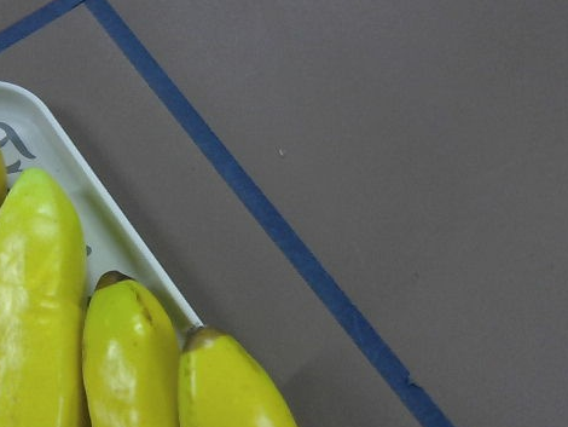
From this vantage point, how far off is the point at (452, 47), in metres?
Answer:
It's 0.276 m away.
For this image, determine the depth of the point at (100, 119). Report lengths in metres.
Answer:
Somewhere near 0.252 m.
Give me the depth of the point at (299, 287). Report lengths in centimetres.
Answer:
Depth: 23.4 cm.
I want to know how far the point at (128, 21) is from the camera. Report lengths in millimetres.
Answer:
The camera is 269 mm from the point at (128, 21).
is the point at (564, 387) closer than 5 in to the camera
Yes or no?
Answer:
No
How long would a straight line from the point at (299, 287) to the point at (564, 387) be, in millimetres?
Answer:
111 mm or so.
